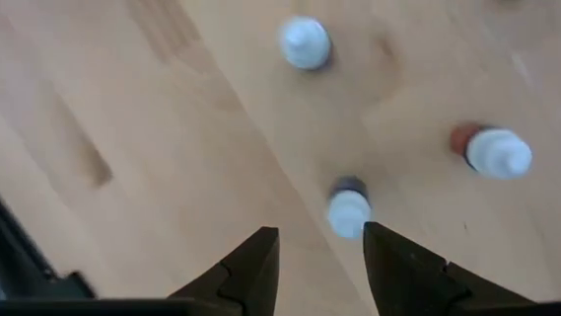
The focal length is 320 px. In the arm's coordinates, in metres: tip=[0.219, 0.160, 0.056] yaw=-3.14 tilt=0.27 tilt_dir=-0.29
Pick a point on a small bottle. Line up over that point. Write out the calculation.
Small bottle: pixel (350, 207)
Spot straight below the gripper: (336, 195)
Error right in the picture ~ 0.008 m
Error up in the picture ~ -0.004 m
Picture right, in the arm's axes = (cos(yaw), sin(yaw)) = (cos(-3.14), sin(-3.14)) = (-1.000, -0.002)
Picture up, in the arm's axes = (-sin(yaw), cos(yaw)) = (0.002, -1.000)
Move = error right * picture right + error up * picture up = 0.008 * (-1.000, -0.002) + (-0.004) * (0.002, -1.000) = (-0.008, 0.004) m
New position = tip + move = (0.219, 0.160) + (-0.008, 0.004) = (0.211, 0.164) m
Length of the move = sqrt((-0.008)**2 + 0.004**2) = 0.009 m
Lined up to begin with (within 0.02 m)? 0.009 < 0.02, so yes
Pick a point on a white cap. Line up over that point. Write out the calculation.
White cap: pixel (499, 152)
Spot straight below the gripper: (336, 195)
Error right in the picture ~ 0.057 m
Error up in the picture ~ 0.027 m
Picture right, in the arm's axes = (cos(yaw), sin(yaw)) = (cos(-3.14), sin(-3.14)) = (-1.000, -0.002)
Picture up, in the arm's axes = (-sin(yaw), cos(yaw)) = (0.002, -1.000)
Move = error right * picture right + error up * picture up = 0.057 * (-1.000, -0.002) + 0.027 * (0.002, -1.000) = (-0.057, -0.027) m
New position = tip + move = (0.219, 0.160) + (-0.057, -0.027) = (0.162, 0.133) m
Length of the move = sqrt((-0.057)**2 + (-0.027)**2) = 0.063 m
Lined up to begin with (within 0.02 m)? 0.063 >= 0.02, so no
